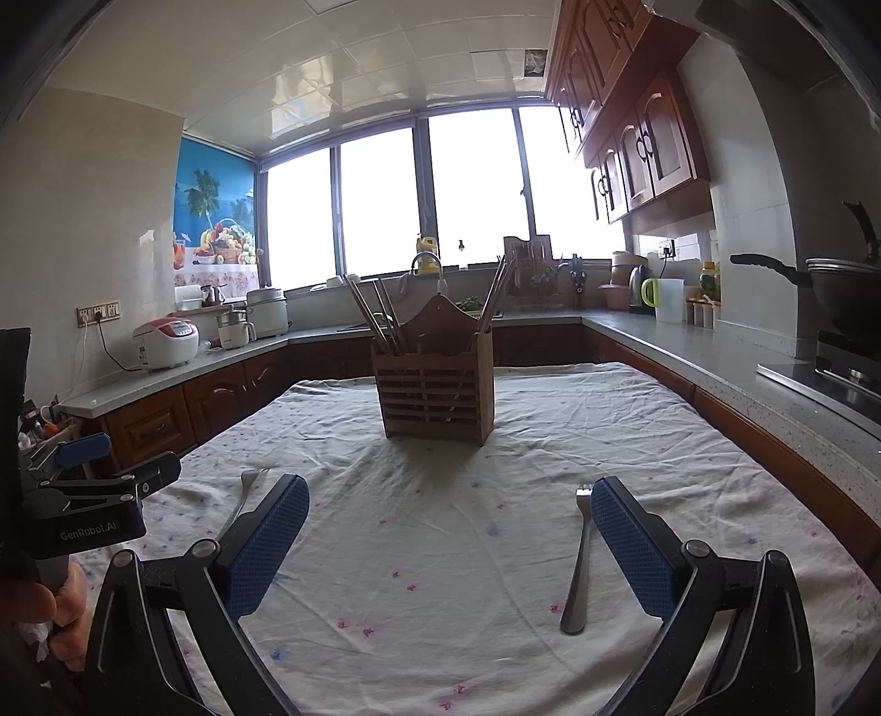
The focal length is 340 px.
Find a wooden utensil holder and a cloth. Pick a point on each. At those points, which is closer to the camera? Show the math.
Wooden utensil holder: pixel (429, 394), depth ≈ 42.5 cm
Cloth: pixel (420, 587), depth ≈ 20.0 cm
Comparison: 20.0 < 42.5
Answer: cloth
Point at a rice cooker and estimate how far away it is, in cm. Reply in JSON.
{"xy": [163, 341], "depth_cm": 100.8}
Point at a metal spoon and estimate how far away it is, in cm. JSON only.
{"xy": [249, 476], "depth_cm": 33.5}
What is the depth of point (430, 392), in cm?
42.2
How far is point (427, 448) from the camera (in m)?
0.42
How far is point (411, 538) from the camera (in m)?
0.26
